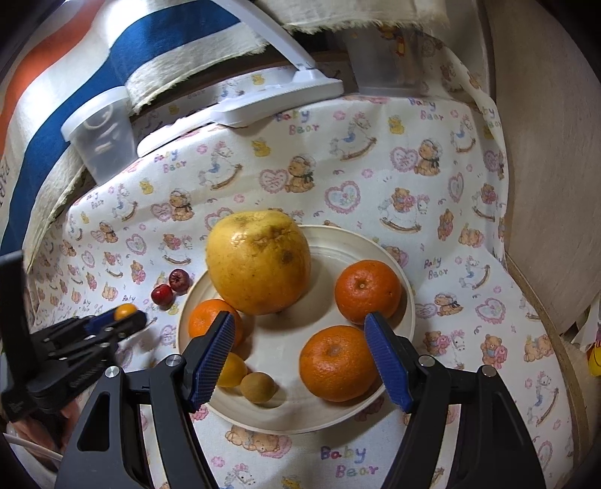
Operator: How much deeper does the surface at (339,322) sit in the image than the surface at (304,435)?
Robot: 5.7 centimetres.
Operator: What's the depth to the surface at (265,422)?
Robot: Approximately 11.7 centimetres.
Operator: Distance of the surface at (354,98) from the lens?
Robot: I'd say 18.2 centimetres.
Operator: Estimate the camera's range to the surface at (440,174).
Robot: Around 19.2 centimetres.
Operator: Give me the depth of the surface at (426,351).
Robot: Somewhere near 15.5 centimetres.
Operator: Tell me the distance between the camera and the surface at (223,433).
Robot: Somewhere near 12.6 centimetres.
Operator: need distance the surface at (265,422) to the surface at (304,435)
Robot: They're about 2.9 centimetres apart.
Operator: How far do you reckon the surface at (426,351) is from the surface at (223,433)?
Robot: It comes to 17.1 centimetres.
